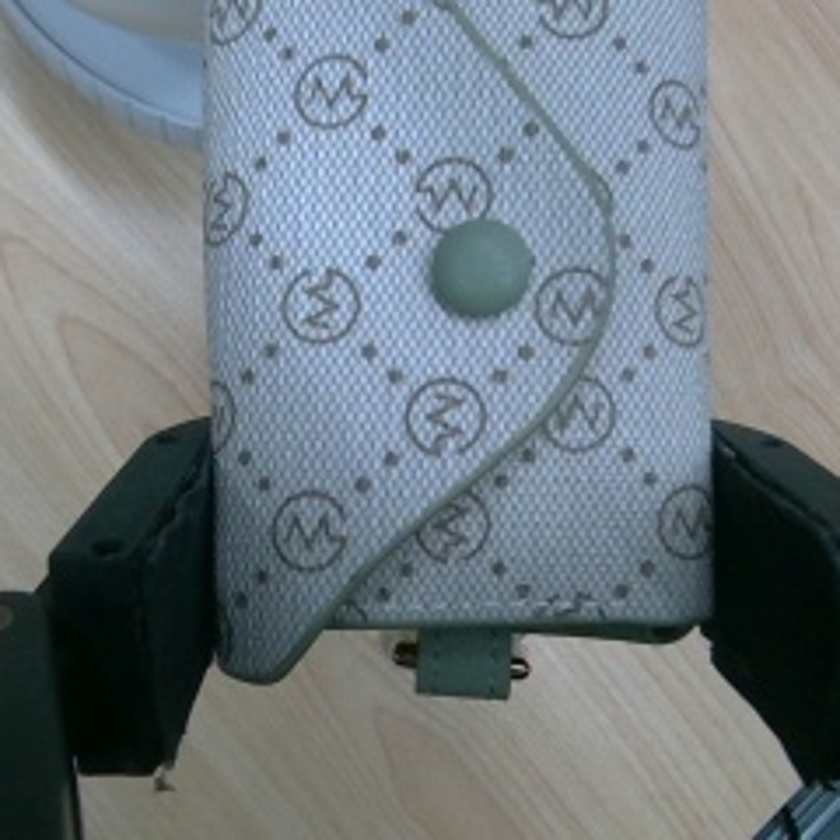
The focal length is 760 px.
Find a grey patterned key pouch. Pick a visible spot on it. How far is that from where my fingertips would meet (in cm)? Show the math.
Where the fingertips would meet: at (451, 463), depth ~ 11.2 cm
Grey patterned key pouch: at (460, 393), depth ~ 7.4 cm
Forward = object depth - fingertip depth = 7.4 - 11.2 = -3.8 cm
Right of the fingertips ~ -0.2 cm
Down from the fingertips ~ -0.9 cm
Straight-line distance = sqrt(forward**2 + right**2 + down**2) = sqrt((-3.8)**2 + (-0.2)**2 + (-0.9)**2) = 3.9 cm
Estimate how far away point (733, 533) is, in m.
0.080
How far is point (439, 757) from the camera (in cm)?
23.0
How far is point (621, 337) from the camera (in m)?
0.076
